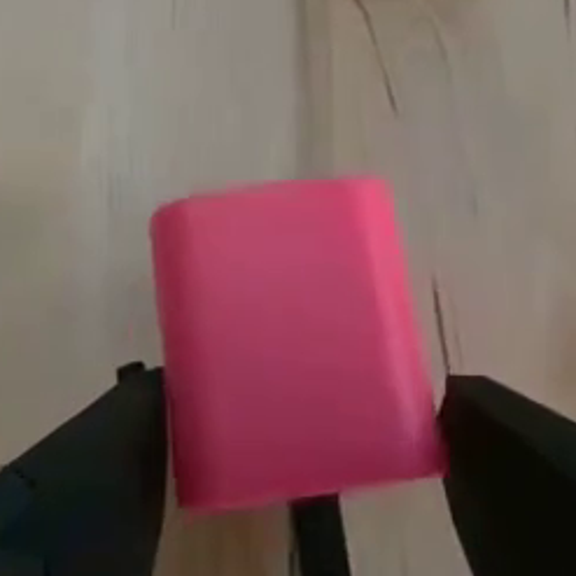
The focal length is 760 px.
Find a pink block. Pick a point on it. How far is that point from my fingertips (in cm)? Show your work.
Where the fingertips would meet: pixel (312, 393), depth ≈ 10.9 cm
Pink block: pixel (294, 341), depth ≈ 9.4 cm
Ahead = object depth − fingertip depth = 9.4 − 10.9 = -1.5 cm
Right of the fingertips ≈ -0.4 cm
Down from the fingertips ≈ -0.9 cm
Distance = √(ahead² + right² + down²) = √((-1.5)² + (-0.4)² + (-0.9)²) = 1.8 cm
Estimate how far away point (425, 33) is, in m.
0.128
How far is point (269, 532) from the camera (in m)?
0.112
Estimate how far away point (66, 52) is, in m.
0.133
